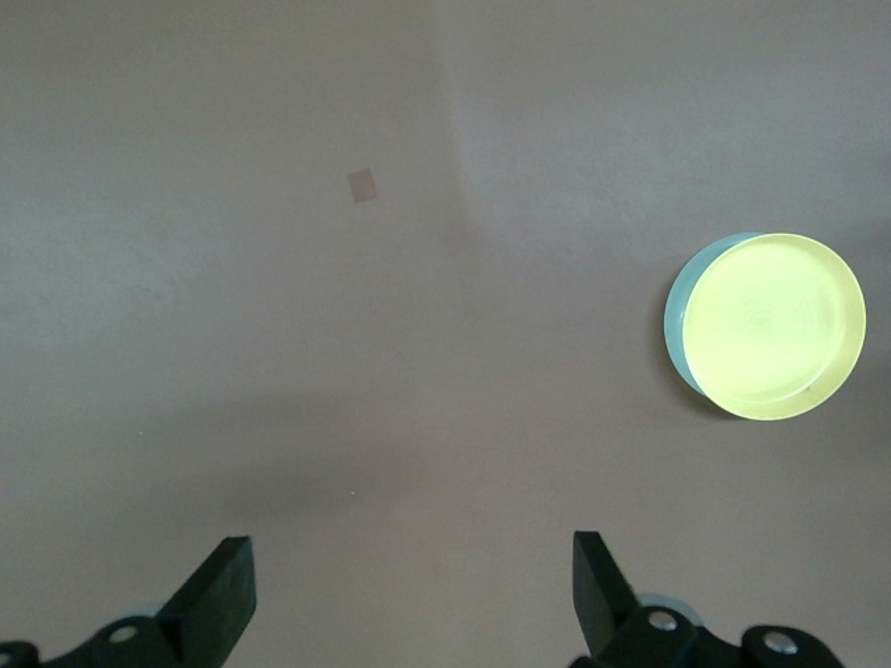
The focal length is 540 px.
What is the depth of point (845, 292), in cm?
52.7
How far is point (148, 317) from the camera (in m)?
0.544
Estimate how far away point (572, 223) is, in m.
0.544
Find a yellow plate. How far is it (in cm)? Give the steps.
Pixel: (774, 319)
Edges: (774, 234), (774, 419)
Span in the image = 419 - 234 = 185 px
Physical span: about 18.7 cm
Distance from the camera = focal length * physical span / span in the image = 540 * 18.7 / 185 = 54.6 cm
